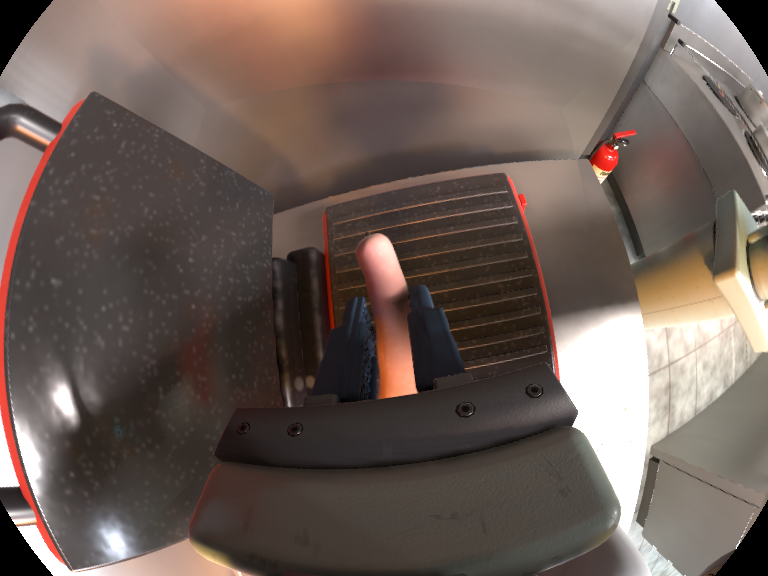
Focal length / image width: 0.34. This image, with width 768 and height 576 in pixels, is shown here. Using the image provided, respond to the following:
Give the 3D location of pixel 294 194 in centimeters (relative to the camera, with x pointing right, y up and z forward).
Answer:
(-13.9, 14.5, 37.7)

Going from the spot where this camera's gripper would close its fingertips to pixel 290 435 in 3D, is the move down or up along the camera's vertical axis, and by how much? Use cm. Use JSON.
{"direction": "down", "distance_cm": 2.4}

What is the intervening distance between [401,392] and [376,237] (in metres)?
0.089

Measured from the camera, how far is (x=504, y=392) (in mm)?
56

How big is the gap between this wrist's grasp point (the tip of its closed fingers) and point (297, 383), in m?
0.130

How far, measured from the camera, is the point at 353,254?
0.262 meters

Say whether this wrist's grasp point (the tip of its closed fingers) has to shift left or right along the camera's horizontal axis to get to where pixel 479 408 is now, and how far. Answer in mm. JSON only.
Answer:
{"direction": "right", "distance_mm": 18}

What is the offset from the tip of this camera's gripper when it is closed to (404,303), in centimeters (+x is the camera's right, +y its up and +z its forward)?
(0.7, 0.5, -0.8)

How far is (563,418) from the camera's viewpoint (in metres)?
0.044

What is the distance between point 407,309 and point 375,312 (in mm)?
18

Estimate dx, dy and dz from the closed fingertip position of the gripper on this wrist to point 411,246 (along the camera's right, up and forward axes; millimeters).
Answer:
(22, 54, 98)

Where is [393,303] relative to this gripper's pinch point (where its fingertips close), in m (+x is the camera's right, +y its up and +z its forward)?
(0.001, 0.006, -0.010)

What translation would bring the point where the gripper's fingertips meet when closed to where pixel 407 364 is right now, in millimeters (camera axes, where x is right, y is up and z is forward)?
(9, -27, -17)

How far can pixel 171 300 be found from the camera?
0.410 feet

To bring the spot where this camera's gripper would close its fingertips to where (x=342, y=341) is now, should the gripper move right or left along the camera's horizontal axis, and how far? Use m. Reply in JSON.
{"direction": "left", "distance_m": 0.022}

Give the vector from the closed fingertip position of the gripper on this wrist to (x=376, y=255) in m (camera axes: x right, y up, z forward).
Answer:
(-0.008, 0.033, -0.003)

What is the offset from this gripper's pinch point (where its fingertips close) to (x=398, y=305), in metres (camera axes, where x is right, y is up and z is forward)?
(0.004, 0.005, -0.010)

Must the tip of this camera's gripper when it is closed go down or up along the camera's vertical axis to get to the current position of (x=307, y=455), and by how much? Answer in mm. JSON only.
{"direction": "down", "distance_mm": 25}

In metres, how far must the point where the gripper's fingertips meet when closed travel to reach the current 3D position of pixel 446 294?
0.098
